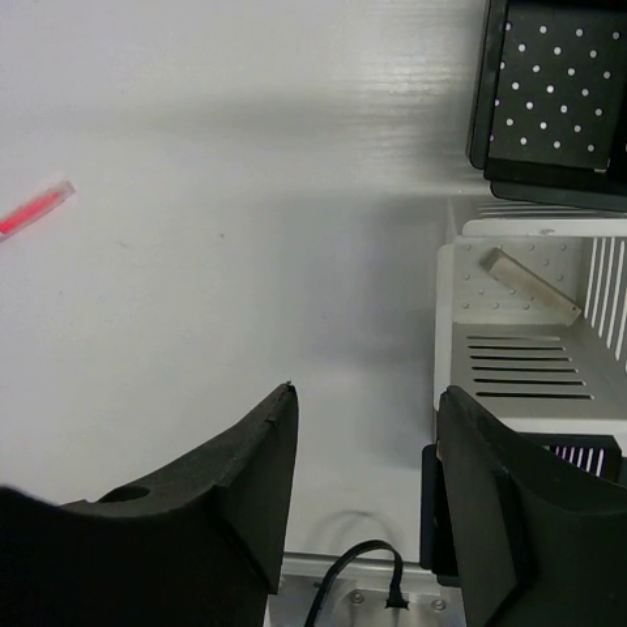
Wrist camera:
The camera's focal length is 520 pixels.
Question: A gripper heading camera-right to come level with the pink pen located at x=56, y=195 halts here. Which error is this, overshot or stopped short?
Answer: Overshot.

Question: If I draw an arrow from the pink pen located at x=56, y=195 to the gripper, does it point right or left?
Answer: Right.

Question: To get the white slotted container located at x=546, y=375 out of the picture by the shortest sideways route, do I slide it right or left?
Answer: Right.

